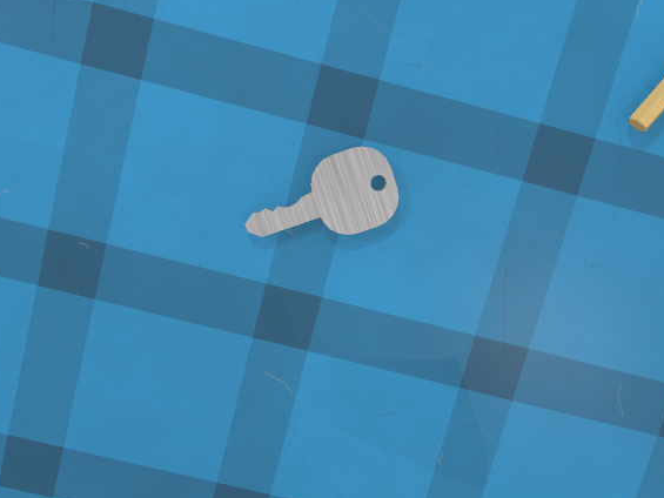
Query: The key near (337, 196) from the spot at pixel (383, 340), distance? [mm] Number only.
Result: 40
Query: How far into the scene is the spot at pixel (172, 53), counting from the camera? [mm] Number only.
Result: 137
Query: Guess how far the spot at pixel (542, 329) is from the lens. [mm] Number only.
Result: 150
